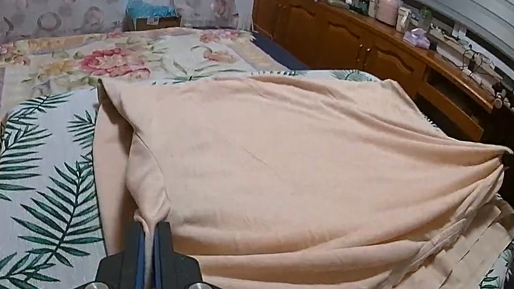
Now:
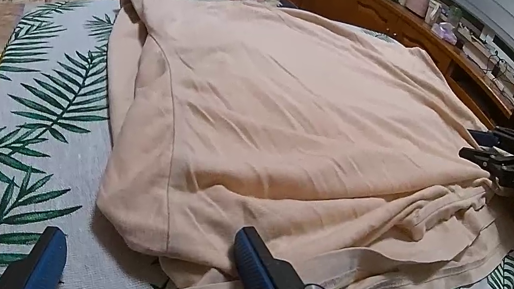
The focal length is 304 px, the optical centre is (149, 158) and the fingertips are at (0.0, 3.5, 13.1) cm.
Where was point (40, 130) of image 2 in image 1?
[47, 255]
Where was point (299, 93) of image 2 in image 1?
[274, 175]
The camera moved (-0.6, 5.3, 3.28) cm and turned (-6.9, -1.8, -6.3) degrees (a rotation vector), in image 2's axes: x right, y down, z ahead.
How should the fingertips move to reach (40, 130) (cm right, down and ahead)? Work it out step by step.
In image 1: (47, 255)
Lens distortion: too large to triangulate
Depth ≈ 17.4 cm
Right of the camera ≈ -6.6 cm
Down from the camera ≈ -1.7 cm
From the fingertips = (right, down, depth) − fingertips = (-6.6, -1.7, 17.4) − (0.0, 3.5, 13.1) = (-6.6, -5.2, 4.3) cm
If I closed now, would that point be between the fingertips? no
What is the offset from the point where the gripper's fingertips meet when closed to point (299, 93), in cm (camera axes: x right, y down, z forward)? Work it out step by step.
In image 1: (274, 175)
Lens distortion: too large to triangulate
Depth ≈ 19.6 cm
Right of the camera ≈ 10.7 cm
Down from the camera ≈ -4.7 cm
From the fingertips = (right, down, depth) − fingertips = (10.7, -4.7, 19.6) − (0.0, 3.5, 13.1) = (10.7, -8.2, 6.5) cm
If I closed now, would that point be between the fingertips? no
